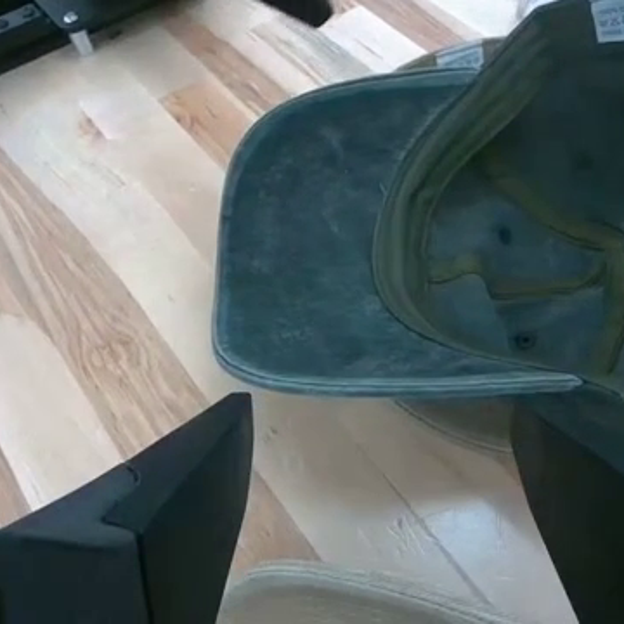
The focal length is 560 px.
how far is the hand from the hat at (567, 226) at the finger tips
roughly 0.236m
